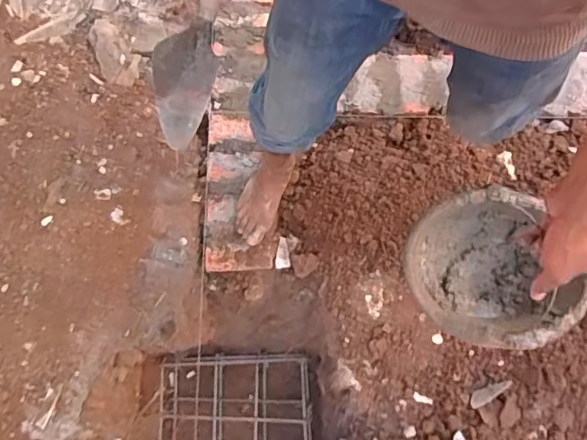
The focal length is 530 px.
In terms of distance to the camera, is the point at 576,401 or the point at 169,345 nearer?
the point at 576,401

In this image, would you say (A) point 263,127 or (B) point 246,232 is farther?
(B) point 246,232

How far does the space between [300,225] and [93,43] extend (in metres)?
0.65

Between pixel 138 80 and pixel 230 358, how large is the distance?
29.61 inches

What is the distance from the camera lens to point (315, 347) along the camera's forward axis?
1280 millimetres

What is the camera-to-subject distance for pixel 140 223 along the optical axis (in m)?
1.18

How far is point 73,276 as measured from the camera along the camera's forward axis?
1.14m

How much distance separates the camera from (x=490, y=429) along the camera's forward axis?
3.721 ft

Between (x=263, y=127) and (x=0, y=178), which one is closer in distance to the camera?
(x=263, y=127)

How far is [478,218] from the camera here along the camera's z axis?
88.5cm

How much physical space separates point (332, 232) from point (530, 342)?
0.51 metres

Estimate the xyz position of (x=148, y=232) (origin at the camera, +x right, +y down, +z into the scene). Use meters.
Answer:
(-0.320, 0.021, 1.188)

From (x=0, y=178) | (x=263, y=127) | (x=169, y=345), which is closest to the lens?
(x=263, y=127)

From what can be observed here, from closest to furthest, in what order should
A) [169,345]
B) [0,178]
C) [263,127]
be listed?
1. [263,127]
2. [0,178]
3. [169,345]

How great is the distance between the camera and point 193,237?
1.27 meters

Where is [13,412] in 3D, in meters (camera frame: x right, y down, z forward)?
(-0.580, 0.387, 1.177)

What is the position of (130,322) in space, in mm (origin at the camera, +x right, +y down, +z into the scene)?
(-339, 205, 1154)

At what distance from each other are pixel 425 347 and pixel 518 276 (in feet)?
1.21

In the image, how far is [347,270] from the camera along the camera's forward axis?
1230 mm

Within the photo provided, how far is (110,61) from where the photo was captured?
1196 mm

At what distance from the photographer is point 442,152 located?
1231 millimetres

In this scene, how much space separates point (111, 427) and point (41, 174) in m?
0.60

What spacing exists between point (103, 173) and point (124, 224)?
0.12m
